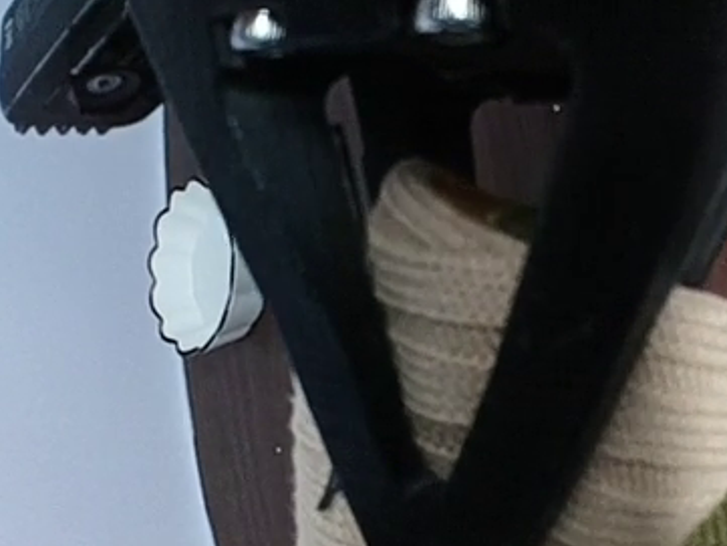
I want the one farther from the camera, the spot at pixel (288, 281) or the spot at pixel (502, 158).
the spot at pixel (502, 158)
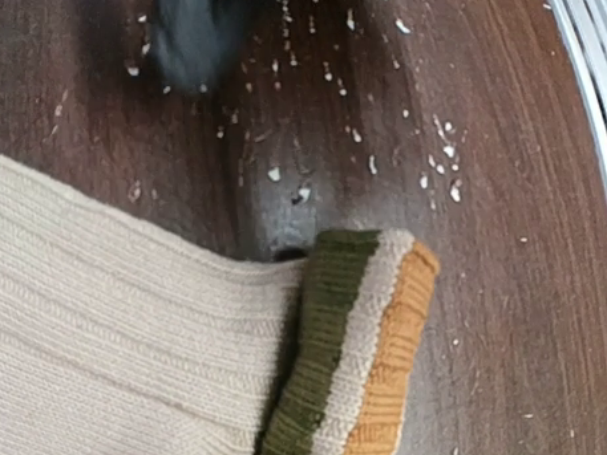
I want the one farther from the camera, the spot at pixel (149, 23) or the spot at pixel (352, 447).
the spot at pixel (149, 23)
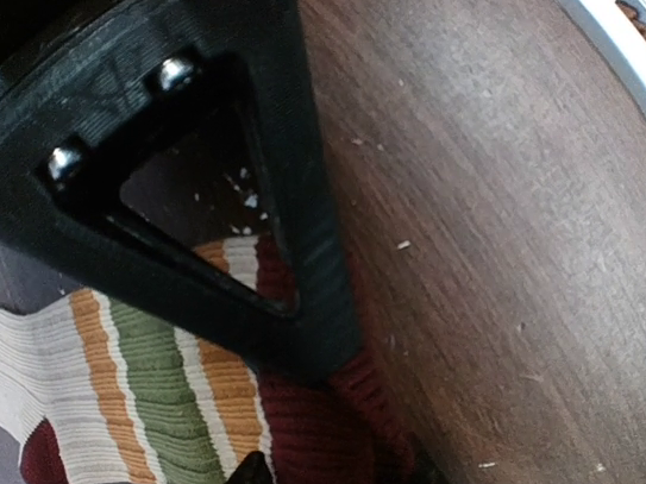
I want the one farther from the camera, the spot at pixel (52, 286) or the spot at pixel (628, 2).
the spot at pixel (52, 286)
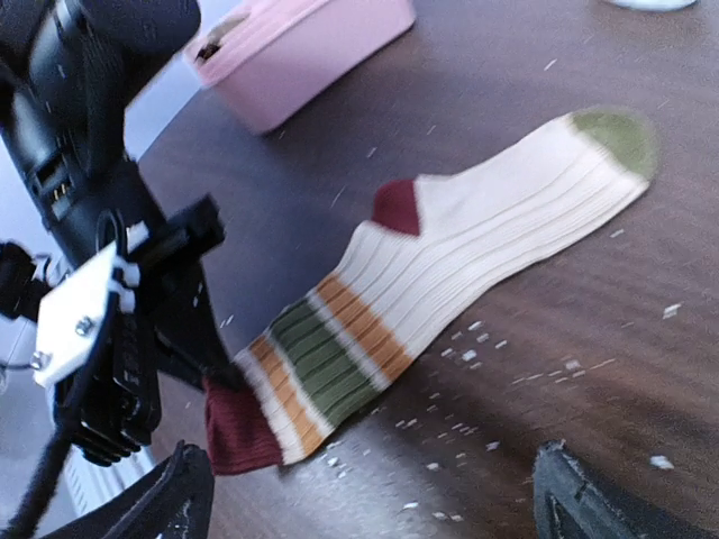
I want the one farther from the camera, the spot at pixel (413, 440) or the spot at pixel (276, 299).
the spot at pixel (276, 299)
